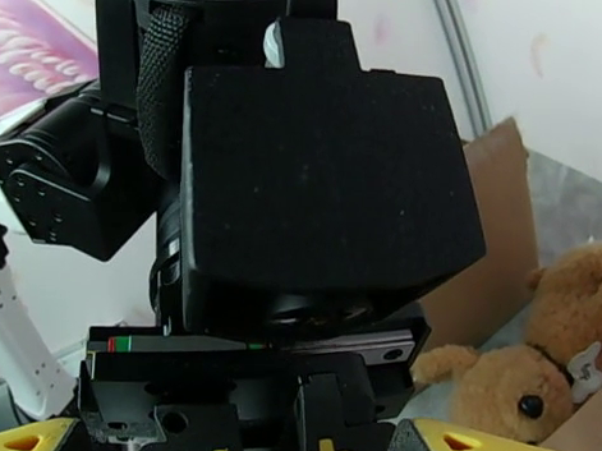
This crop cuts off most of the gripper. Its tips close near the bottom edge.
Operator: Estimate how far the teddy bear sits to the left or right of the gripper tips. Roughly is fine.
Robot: right 21 cm
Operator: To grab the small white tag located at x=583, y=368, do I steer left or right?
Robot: right
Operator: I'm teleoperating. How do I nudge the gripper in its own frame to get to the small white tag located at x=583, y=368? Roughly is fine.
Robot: right 28 cm, down 21 cm and forward 18 cm
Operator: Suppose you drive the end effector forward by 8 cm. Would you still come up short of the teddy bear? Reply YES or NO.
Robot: YES
